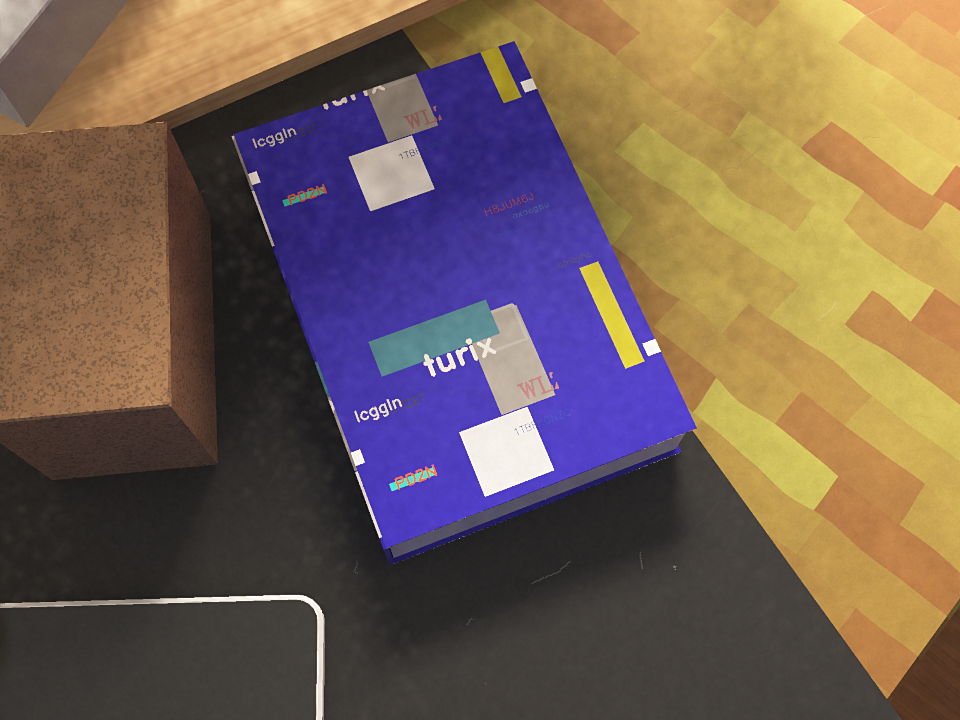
The estimated depth of the box near (105, 303) from the camera is 40.5 cm.
The straight-line distance between the spot at pixel (298, 420) and the box near (105, 303) is 9.9 cm.
Measured from the camera, the book near (460, 300) is 45.4 cm away.
Going straight from the spot at pixel (200, 101) to the book near (460, 300) covers 15.5 cm.
The spot at pixel (530, 322) is at a depth of 45.1 cm.
The spot at pixel (952, 277) has a depth from the camera of 49.9 cm.
The depth of the spot at pixel (381, 405) is 44.0 cm.
